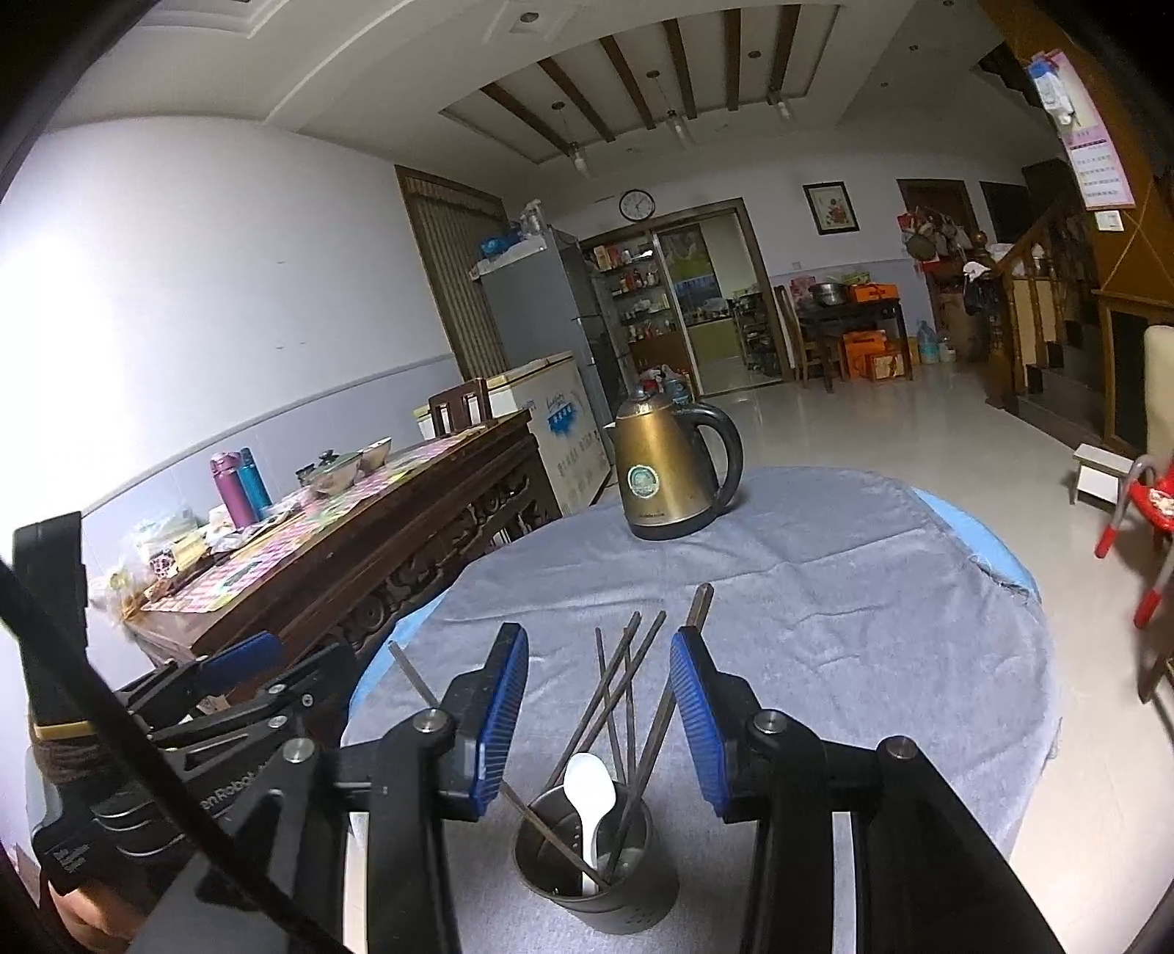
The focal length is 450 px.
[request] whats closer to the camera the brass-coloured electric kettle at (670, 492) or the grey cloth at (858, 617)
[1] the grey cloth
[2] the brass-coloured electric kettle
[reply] 1
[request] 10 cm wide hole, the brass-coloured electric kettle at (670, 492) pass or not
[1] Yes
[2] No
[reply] 2
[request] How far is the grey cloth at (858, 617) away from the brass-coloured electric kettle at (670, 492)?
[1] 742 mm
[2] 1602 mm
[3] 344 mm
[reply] 3
